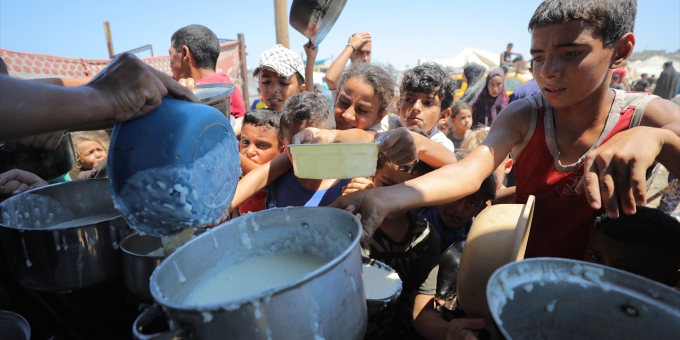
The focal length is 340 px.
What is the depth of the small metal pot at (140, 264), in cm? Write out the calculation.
Opposite edges: (145, 235), (145, 302)
Physical size ≈ 20.1 cm
Size in the image = 302 - 235 = 67 px
Distance = focal length * physical size / size in the image = 340 * 20.1 / 67 = 102.0 cm
